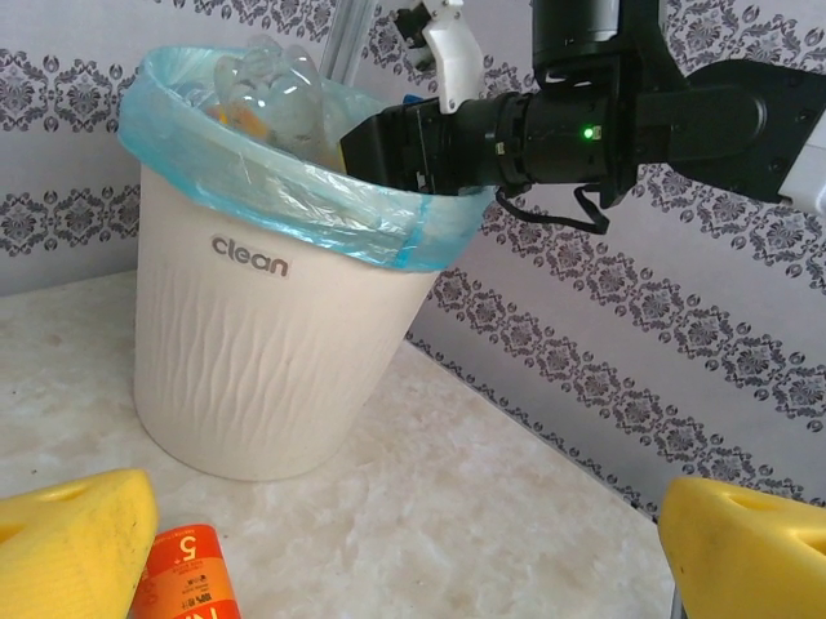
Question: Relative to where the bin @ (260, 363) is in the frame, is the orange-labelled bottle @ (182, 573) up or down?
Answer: down

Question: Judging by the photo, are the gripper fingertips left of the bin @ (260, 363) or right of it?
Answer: right

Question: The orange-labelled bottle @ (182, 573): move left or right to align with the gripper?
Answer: right

